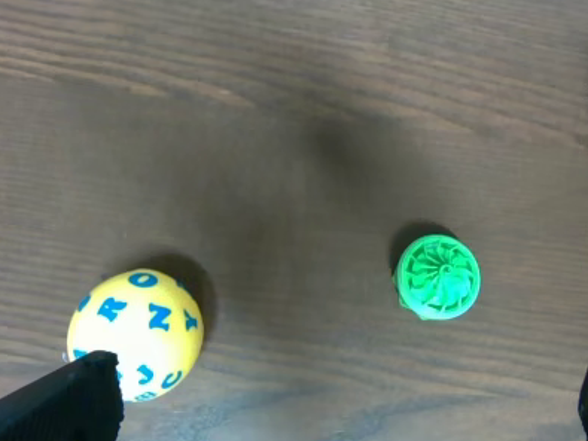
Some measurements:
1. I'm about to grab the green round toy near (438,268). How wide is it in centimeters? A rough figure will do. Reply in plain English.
It measures about 5 cm.
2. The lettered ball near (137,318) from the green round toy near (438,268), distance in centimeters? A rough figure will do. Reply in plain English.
Straight line: 17 cm.
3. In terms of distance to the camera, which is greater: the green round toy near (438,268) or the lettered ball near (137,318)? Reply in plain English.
The farther one is the green round toy.
